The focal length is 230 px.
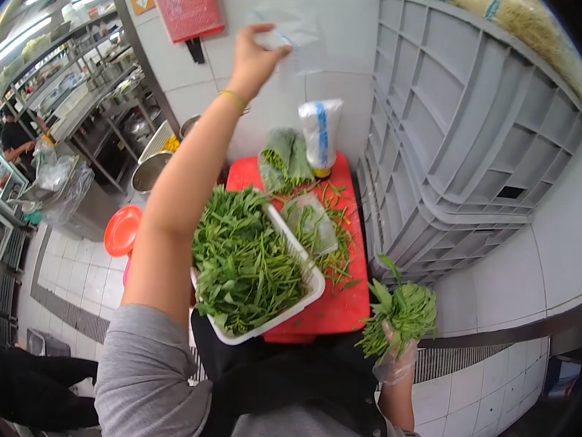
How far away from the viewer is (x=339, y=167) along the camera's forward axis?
0.851 meters

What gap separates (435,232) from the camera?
37.1 cm

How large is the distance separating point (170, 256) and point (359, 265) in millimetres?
559

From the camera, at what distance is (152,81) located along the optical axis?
605 mm

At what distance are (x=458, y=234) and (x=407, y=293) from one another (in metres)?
0.225

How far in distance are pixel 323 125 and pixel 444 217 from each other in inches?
16.04

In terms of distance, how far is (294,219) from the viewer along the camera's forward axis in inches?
28.49

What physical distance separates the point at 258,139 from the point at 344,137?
0.370 m

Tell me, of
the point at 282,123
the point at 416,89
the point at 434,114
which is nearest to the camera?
the point at 434,114

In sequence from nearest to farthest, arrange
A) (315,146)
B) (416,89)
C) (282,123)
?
(416,89)
(315,146)
(282,123)

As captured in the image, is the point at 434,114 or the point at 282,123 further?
the point at 282,123

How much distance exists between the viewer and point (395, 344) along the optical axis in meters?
0.303

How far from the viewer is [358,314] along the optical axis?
59.3 centimetres

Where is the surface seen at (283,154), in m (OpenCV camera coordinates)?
(-0.023, -0.217, 0.736)

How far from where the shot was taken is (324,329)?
577 millimetres

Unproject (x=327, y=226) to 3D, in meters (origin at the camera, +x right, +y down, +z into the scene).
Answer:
(0.113, 0.025, 0.699)

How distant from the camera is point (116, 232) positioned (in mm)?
523

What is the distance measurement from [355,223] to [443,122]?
19.52 inches

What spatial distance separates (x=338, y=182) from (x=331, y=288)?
0.386m

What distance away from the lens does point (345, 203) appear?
764 millimetres

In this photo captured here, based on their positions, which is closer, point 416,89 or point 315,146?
point 416,89

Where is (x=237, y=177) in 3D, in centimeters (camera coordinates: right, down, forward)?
(-20.8, -16.2, 84.8)
